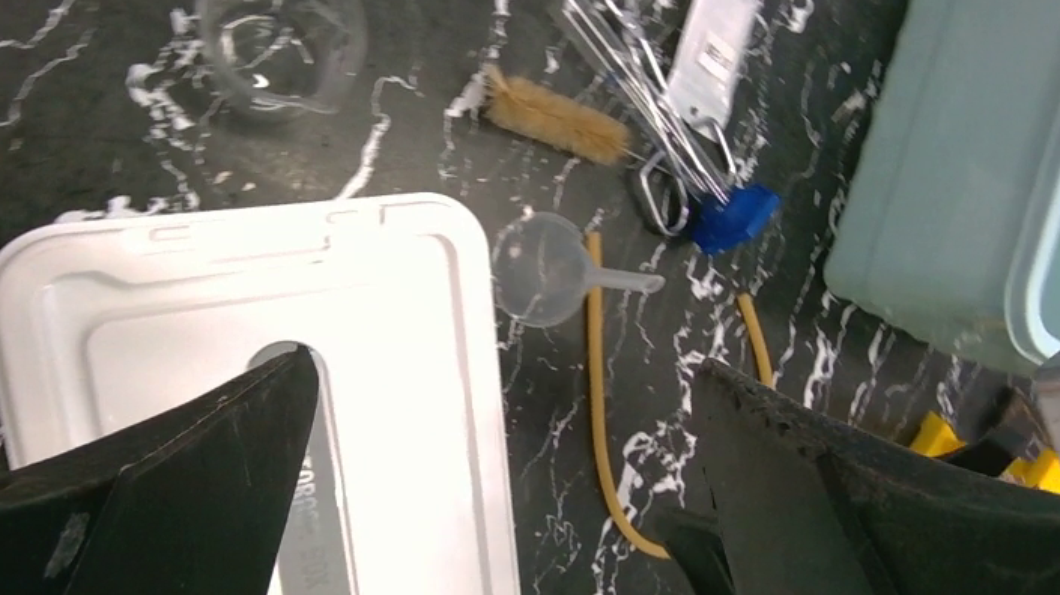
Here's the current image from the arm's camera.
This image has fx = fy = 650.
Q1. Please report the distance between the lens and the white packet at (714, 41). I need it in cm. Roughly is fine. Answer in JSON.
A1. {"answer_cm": 39}

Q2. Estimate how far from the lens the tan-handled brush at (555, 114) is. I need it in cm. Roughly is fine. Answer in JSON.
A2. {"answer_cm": 33}

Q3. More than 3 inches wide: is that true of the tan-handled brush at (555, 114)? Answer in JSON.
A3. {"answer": false}

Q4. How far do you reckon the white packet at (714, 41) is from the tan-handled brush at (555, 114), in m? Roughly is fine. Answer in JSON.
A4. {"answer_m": 0.13}

